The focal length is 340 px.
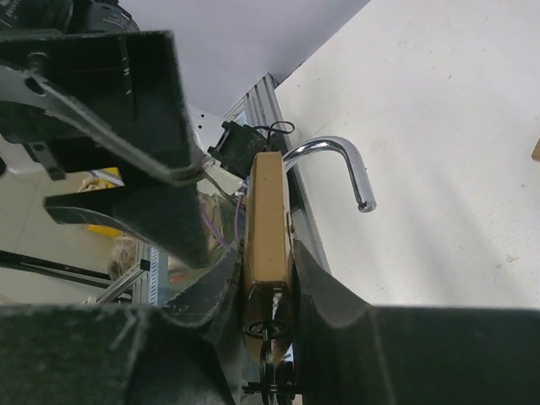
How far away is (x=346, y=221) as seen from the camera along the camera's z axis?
49.7cm

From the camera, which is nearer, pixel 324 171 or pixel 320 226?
pixel 320 226

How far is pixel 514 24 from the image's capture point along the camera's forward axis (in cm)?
42.9

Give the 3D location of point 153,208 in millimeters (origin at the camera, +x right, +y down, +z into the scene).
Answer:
(-75, 4, 217)

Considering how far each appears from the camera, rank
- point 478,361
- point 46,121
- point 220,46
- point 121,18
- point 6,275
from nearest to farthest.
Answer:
point 478,361
point 46,121
point 121,18
point 220,46
point 6,275

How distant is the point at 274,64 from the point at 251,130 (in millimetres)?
345

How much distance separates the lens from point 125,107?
0.151m

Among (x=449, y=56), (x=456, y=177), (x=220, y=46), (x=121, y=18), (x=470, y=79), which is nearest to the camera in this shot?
(x=121, y=18)

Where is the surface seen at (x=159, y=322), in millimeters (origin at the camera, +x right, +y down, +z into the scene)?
(-11, 12, 34)

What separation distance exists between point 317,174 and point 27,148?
0.436m

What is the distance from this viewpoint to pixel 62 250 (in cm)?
245.4

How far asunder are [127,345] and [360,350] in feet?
0.079

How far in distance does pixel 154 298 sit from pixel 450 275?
2.158ft

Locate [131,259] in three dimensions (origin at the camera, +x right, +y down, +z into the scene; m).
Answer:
(-1.084, 0.448, 2.617)

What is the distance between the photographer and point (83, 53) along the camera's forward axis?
0.516ft

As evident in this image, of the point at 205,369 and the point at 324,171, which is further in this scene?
the point at 324,171

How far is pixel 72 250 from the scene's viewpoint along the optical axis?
2.508m

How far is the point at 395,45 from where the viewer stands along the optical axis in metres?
0.560

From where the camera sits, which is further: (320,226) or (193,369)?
(320,226)

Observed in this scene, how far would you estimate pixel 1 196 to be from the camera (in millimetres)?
2353

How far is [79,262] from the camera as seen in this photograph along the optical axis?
8.179 feet

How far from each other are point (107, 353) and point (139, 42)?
165mm

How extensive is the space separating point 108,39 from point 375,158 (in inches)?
16.46
